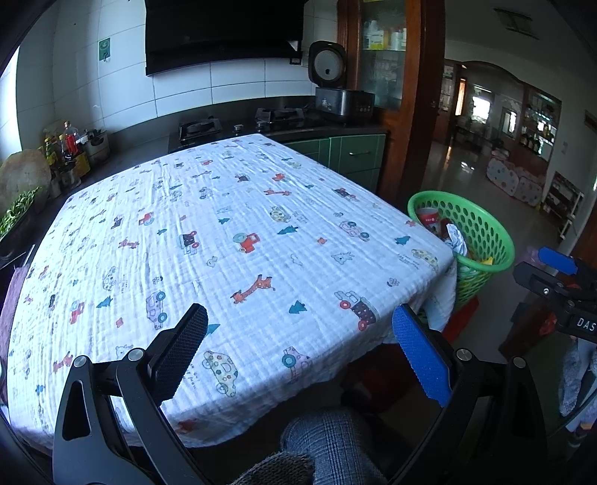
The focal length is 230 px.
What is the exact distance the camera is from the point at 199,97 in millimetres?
1001

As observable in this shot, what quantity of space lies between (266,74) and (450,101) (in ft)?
15.239

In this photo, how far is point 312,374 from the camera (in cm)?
21.0

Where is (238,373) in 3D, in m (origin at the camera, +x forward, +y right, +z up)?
(0.173, -0.054, -0.116)

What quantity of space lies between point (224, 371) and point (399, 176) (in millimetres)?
1307

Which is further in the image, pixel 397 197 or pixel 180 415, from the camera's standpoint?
pixel 397 197

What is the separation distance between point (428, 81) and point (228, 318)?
4.475ft

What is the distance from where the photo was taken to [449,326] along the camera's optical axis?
465 millimetres

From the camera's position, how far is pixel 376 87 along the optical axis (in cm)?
112.5

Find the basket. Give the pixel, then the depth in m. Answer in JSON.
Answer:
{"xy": [489, 239], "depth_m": 0.425}

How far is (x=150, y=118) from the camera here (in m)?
0.919

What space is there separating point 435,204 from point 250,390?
1.790 feet

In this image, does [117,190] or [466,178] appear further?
[466,178]

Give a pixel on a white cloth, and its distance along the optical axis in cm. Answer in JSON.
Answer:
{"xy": [224, 239], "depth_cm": 31.2}

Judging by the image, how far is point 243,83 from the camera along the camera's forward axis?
1069mm

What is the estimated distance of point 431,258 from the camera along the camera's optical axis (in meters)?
0.285

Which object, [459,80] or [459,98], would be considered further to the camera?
[459,98]

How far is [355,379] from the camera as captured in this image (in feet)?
2.455

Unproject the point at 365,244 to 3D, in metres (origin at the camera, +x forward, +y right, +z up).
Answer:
(0.307, 0.089, -0.005)
